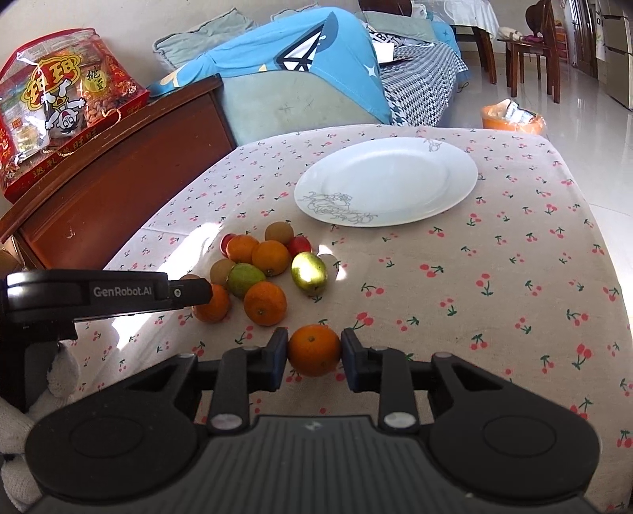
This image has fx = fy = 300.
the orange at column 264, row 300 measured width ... 1.3 in.
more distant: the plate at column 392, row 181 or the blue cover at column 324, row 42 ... The blue cover.
